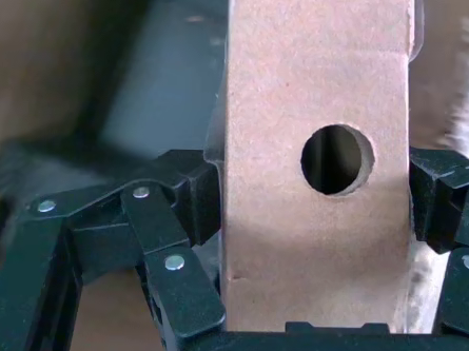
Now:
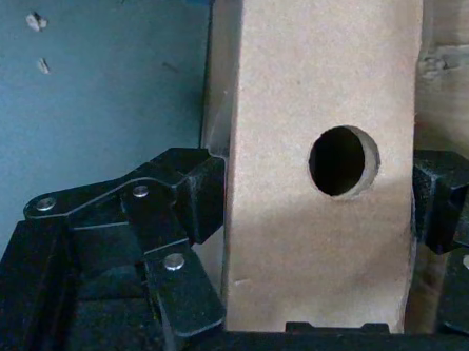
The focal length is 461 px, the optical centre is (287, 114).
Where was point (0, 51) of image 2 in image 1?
[188, 44]
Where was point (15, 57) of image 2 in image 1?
[193, 49]
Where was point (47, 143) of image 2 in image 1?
[192, 95]
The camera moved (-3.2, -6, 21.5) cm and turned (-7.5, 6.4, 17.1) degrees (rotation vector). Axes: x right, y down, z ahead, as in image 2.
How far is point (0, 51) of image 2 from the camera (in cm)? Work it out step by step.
Match in image 1: (188, 44)
Lens distortion: small
Corrected for the turn = (188, 44) rotated by (7.5, -6.4, -17.1) degrees = (103, 21)
Disparity in x = 103 - 0 = 103 px
Pixels from centre = 103 - 287 = -184 px
Depth = (focal length × move right - pixels from centre × move ahead) / disparity = (461 × (-3.2) - (-184) × 21.5) / 103 = (-1475.2 - (-3956)) / 103 = 2480.8 / 103 = 24.1 cm
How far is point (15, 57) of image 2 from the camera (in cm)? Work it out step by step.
Match in image 1: (193, 49)
Lens distortion: small
Corrected for the turn = (193, 49) rotated by (7.5, -6.4, -17.1) degrees = (110, 24)
Disparity in x = 110 - 15 = 95 px
Pixels from centre = 110 - 287 = -177 px
Depth = (focal length × move right - pixels from centre × move ahead) / disparity = (461 × (-3.2) - (-177) × 21.5) / 95 = (-1475.2 - (-3805.5)) / 95 = 2330.3 / 95 = 24.5 cm
